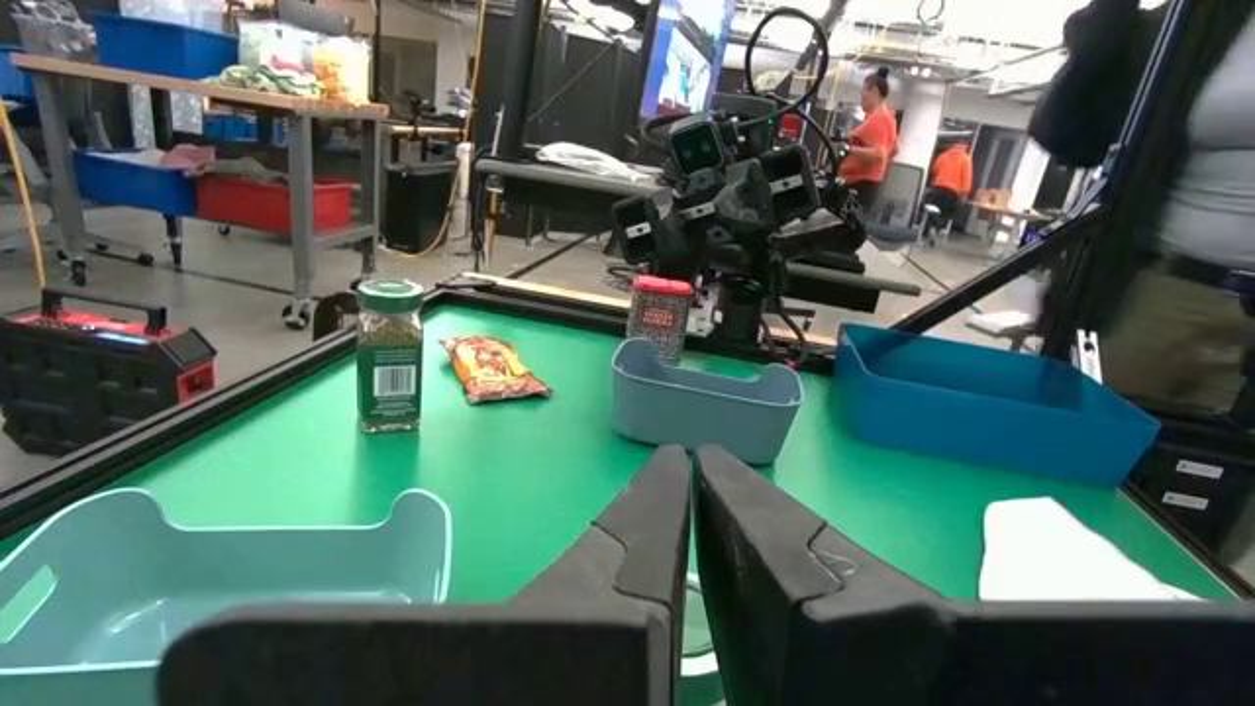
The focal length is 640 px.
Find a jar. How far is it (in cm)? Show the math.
Location: (389, 297)
Edges: (390, 279), (390, 430)
Span in the image = 430 - 279 = 151 px
Actual span ~ 11.2 cm
Distance from the camera = focal length * actual span / span in the image = 640 * 11.2 / 151 = 47.5 cm
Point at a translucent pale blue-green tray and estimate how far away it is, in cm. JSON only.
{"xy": [114, 577], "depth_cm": 27.3}
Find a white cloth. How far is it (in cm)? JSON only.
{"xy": [1052, 561], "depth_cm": 40.5}
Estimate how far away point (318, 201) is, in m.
3.011
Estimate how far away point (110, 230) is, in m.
3.737
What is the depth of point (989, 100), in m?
4.289
